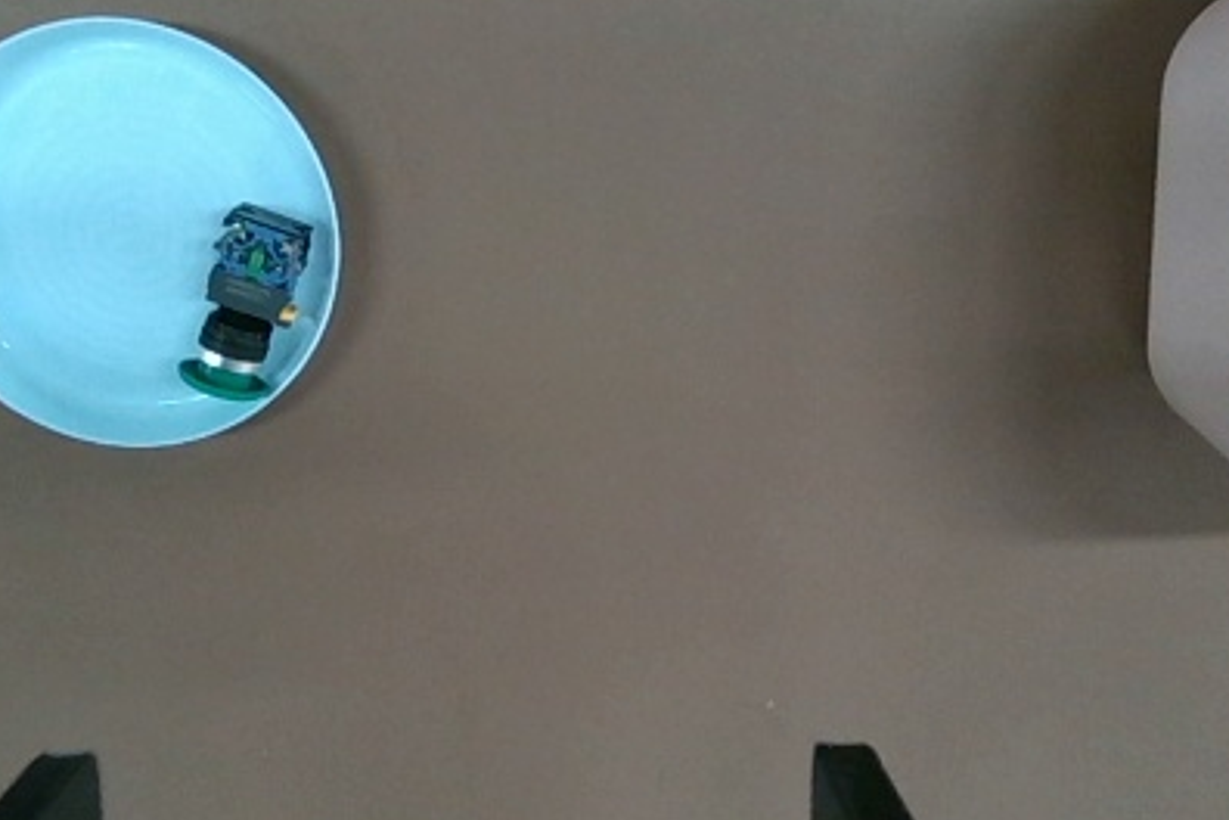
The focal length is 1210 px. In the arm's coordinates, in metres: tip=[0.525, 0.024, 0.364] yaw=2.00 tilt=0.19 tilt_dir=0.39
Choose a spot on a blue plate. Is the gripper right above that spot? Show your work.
Blue plate: pixel (79, 169)
Where the gripper would land: (522, 224)
Gap right in the image ≈ -0.189 m
Gap up in the image ≈ 0.027 m
Image right, in the arm's axes = (cos(yaw), sin(yaw)) = (cos(2.00), sin(2.00)) = (-0.416, 0.909)
Image up, in the arm's axes = (-sin(yaw), cos(yaw)) = (-0.909, -0.416)
Move = gap right × image right + gap up × image up = -0.189 × (-0.416, 0.909) + 0.027 × (-0.909, -0.416) = (0.054, -0.183) m
Target = tip + move = (0.525, 0.024) + (0.054, -0.183) = (0.579, -0.159) m
Distance to move = √(0.054² + (-0.183)²) = 0.191 m
Lined up (within 0.02 m)? 0.191 ≥ 0.02, so no
